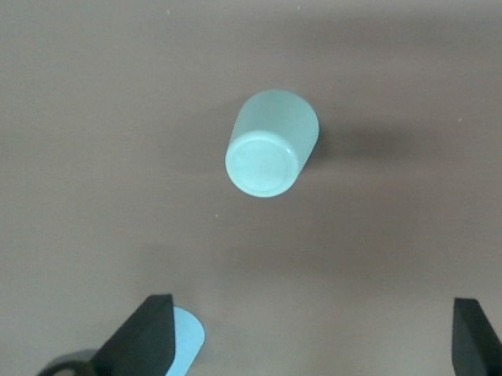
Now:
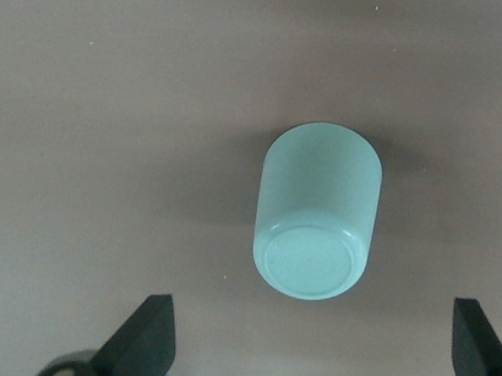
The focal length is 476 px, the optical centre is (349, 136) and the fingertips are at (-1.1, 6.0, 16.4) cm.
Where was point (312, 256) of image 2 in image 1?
[263, 163]
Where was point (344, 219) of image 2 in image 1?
[282, 138]
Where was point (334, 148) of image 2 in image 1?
[281, 100]
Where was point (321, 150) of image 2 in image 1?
[272, 99]
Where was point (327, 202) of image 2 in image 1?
[272, 128]
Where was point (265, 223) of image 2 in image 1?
[231, 144]
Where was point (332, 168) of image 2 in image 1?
[278, 112]
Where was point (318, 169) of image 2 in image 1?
[269, 112]
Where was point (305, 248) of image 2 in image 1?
[257, 157]
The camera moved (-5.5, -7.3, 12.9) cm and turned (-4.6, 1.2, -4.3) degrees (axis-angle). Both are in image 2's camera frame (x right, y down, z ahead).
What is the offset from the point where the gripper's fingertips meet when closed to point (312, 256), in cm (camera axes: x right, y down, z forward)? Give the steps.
Match in image 1: (263, 163)
Lens distortion: small
With the camera's turn undone = (263, 163) rotated by (4.6, -1.2, 4.3) degrees = (252, 118)
Shift in y = 118 - 256 = -138 px
Pixels from centre = 118 - 136 = -18 px
Depth = (focal length * move down - pixels from centre * move ahead) / shift = (476 * (-7.3) - (-18) * 12.9) / (-138) = (-3474.8 - (-232.2)) / (-138) = -3242.6 / (-138) = 23.5 cm
Right of the camera = (x - centre x) * depth / focal length = (312 - 349) * 23.5 / 476 = -1.8 cm
Down from the camera = (y - centre y) * depth / focal length = (256 - 136) * 23.5 / 476 = 5.9 cm
Offset = (right, down, depth) - fingertips = (-1.8, 5.9, 23.5) - (-1.1, 6.0, 16.4) = (-0.7, -0.1, 7.1) cm
Between the fingers? no
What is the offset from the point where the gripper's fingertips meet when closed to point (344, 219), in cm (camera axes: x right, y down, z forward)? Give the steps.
Match in image 1: (282, 138)
Lens distortion: small
With the camera's turn undone = (282, 138) rotated by (4.6, -1.2, 4.3) degrees = (273, 94)
Shift in y = 94 - 219 = -125 px
Pixels from centre = 94 - 136 = -42 px
Depth = (focal length * move down - pixels from centre * move ahead) / shift = (476 * (-7.3) - (-42) * 12.9) / (-125) = (-3474.8 - (-541.8)) / (-125) = -2933 / (-125) = 23.5 cm
Right of the camera = (x - centre x) * depth / focal length = (344 - 349) * 23.5 / 476 = -0.2 cm
Down from the camera = (y - centre y) * depth / focal length = (219 - 136) * 23.5 / 476 = 4.1 cm
Offset = (right, down, depth) - fingertips = (-0.2, 4.1, 23.5) - (-1.1, 6.0, 16.4) = (0.9, -1.9, 7.1) cm
Between the fingers? no
